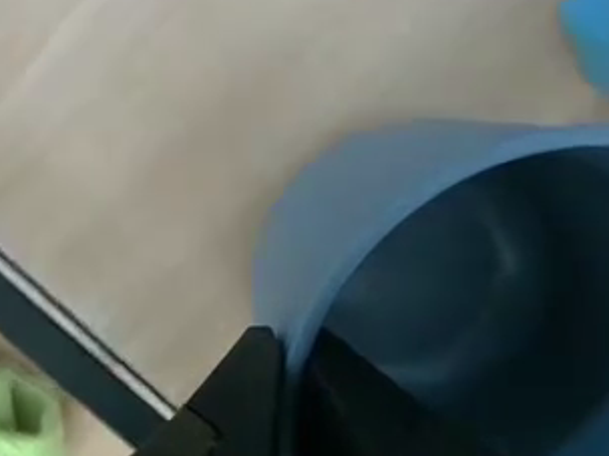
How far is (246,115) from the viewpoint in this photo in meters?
0.172

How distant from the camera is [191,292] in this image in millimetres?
178

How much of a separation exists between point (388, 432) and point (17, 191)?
0.426ft

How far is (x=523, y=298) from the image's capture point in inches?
6.56

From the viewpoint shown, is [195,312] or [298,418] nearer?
[298,418]

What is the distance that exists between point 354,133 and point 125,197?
64 millimetres

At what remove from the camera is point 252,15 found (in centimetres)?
16.8

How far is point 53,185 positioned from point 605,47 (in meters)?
0.143

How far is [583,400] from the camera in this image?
147 mm

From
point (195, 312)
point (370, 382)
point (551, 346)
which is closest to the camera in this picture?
point (370, 382)

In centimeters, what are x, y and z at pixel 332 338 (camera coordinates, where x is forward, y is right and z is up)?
(10.0, 0.4, -1.7)

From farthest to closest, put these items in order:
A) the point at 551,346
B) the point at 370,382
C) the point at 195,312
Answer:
the point at 195,312 → the point at 551,346 → the point at 370,382

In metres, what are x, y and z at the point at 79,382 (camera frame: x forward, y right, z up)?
(0.147, -0.053, -0.036)

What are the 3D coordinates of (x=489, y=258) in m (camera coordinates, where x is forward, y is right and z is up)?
(0.169, 0.045, -0.008)

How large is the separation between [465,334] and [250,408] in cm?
10.9

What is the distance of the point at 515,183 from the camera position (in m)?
0.158

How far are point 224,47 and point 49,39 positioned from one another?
4.4 centimetres

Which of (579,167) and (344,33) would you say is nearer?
(579,167)

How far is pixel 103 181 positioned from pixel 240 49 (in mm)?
50

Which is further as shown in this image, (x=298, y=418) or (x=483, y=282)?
(x=483, y=282)

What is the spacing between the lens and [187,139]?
170 millimetres

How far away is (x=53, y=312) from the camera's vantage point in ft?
0.484

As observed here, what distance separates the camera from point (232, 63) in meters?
0.169
